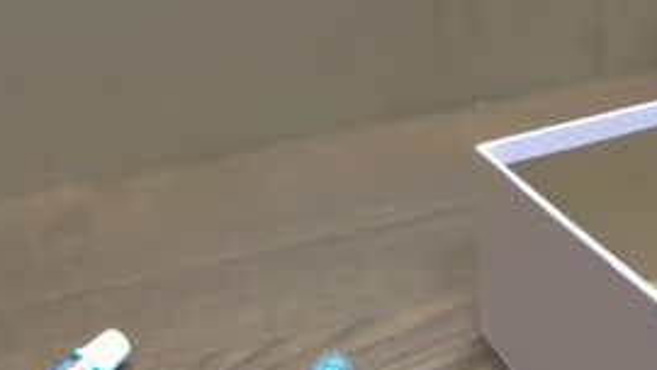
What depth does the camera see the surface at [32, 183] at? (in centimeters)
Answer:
about 59.6 centimetres
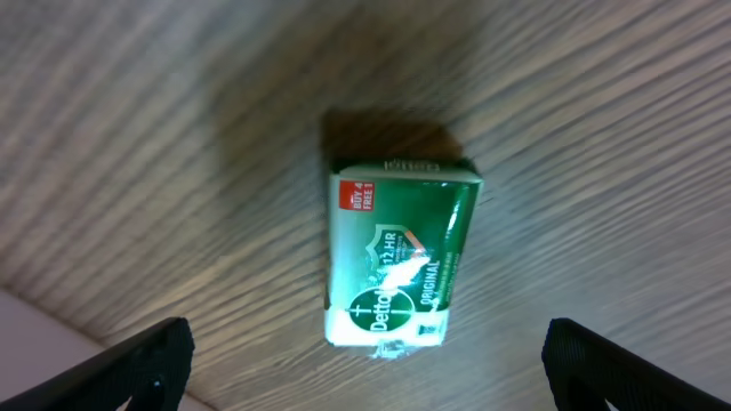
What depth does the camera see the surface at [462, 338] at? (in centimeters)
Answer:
about 21.4 centimetres
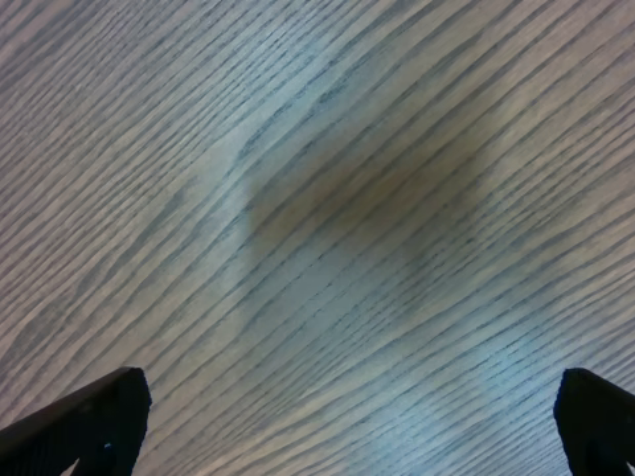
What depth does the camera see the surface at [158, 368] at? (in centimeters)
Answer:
about 22.9 centimetres
